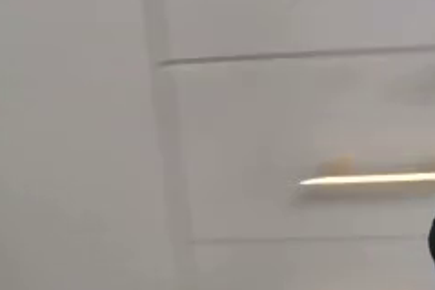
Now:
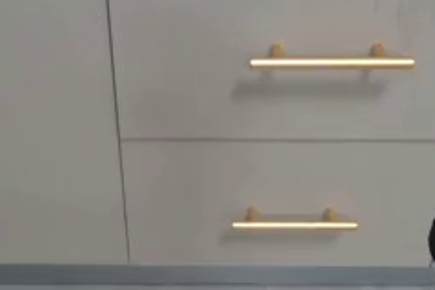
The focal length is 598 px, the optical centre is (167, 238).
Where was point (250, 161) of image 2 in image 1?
[318, 256]
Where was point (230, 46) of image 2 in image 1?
[296, 162]
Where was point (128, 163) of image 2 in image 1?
[198, 260]
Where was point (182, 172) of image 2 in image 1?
[251, 266]
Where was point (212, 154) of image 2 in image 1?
[280, 250]
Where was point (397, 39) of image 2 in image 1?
out of view
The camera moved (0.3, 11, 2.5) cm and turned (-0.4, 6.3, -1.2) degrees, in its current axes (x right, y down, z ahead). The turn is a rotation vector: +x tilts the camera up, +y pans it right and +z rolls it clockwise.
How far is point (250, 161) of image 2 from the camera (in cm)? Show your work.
Same point in image 1: (318, 256)
Lens distortion: small
With the camera's turn undone = (318, 256) rotated by (0.4, -6.3, 1.2) degrees = (249, 254)
Parallax in y = 254 - 161 = 93 px
Pixels from centre = 254 - 238 = 16 px
Depth = (focal length × move down - pixels from centre × move ahead) / parallax = (598 × 11 - 16 × 2.5) / 93 = (6578 - 40) / 93 = 6538 / 93 = 70.3 cm
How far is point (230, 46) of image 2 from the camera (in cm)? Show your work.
Same point in image 1: (296, 162)
Lens distortion: small
With the camera's turn undone = (296, 162) rotated by (0.4, -6.3, 1.2) degrees = (230, 161)
Parallax in y = 161 - 46 = 115 px
Pixels from centre = 161 - 238 = -77 px
Depth = (focal length × move down - pixels from centre × move ahead) / parallax = (598 × 11 - (-77) × 2.5) / 115 = (6578 - (-192.5)) / 115 = 6770.5 / 115 = 58.9 cm
